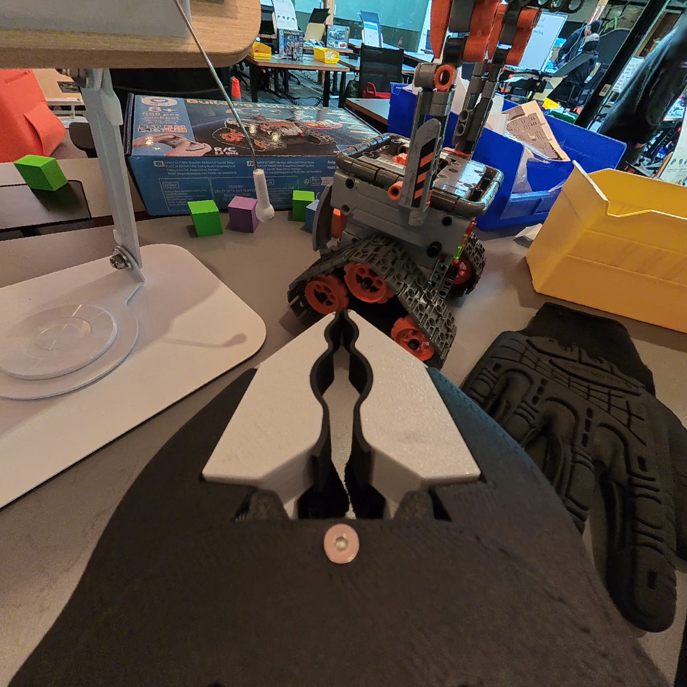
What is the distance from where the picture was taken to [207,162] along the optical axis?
29.5 cm

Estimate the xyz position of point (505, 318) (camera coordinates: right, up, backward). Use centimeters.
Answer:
(15.7, 2.4, -28.1)

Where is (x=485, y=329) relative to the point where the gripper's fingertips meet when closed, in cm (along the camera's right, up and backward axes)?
(13.1, -0.2, -11.5)

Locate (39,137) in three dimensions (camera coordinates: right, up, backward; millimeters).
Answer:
(-1144, 776, -1084)

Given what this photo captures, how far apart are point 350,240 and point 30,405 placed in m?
0.222

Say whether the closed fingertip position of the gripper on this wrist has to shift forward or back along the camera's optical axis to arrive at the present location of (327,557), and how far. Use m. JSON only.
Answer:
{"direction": "back", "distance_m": 0.104}

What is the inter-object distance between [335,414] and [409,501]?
0.445ft

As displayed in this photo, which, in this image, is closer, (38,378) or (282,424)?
(282,424)

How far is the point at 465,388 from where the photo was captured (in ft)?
0.645

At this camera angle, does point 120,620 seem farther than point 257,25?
No

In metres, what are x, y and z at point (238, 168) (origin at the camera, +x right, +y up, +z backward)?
(-0.112, 0.188, -0.309)

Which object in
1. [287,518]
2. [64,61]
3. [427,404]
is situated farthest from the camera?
[64,61]

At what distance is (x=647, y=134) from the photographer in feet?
3.859

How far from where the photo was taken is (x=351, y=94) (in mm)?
3717

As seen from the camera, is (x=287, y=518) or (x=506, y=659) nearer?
(x=506, y=659)

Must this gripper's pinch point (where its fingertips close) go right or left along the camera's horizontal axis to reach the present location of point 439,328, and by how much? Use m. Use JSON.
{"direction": "right", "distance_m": 0.064}

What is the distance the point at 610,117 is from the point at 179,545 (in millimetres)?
1928

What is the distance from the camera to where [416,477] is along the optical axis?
0.063 meters

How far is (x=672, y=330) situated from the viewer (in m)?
0.304

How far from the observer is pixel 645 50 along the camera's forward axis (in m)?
3.410

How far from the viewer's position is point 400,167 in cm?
17.4

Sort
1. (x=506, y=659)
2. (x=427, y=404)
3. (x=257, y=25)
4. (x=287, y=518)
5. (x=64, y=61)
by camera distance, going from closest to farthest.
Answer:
(x=506, y=659), (x=287, y=518), (x=427, y=404), (x=64, y=61), (x=257, y=25)

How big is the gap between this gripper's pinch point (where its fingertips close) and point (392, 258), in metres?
0.058

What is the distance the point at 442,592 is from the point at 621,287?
36.2cm

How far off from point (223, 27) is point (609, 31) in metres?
5.919

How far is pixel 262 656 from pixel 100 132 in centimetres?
21.7

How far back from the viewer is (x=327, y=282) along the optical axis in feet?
0.710
